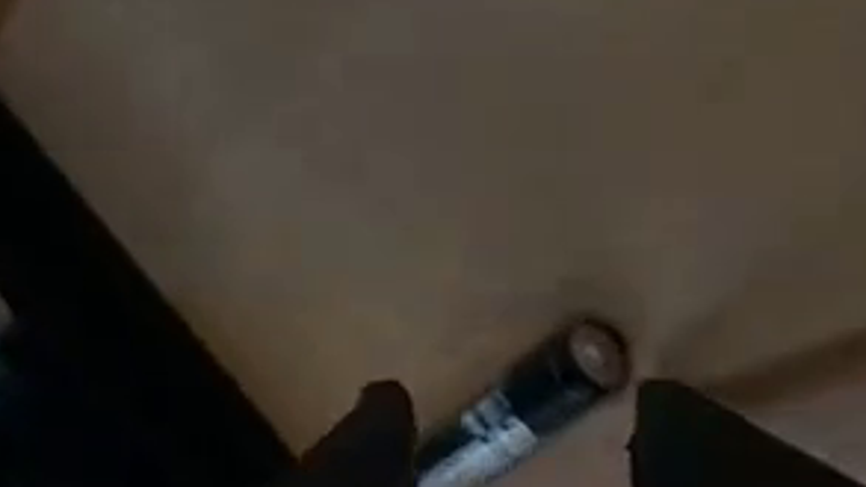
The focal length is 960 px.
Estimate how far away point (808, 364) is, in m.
0.102
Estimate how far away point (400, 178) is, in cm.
11.8
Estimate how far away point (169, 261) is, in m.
0.150
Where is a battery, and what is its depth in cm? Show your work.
Position in the image: (574, 370)
Edges: (491, 386), (536, 448)
Apparent size = sqrt((536 - 491)^2 + (448 - 386)^2) = 77 px
Actual size: about 1.0 cm
Depth = focal length * actual size / apparent size = 960 * 1.0 / 77 = 12.5 cm
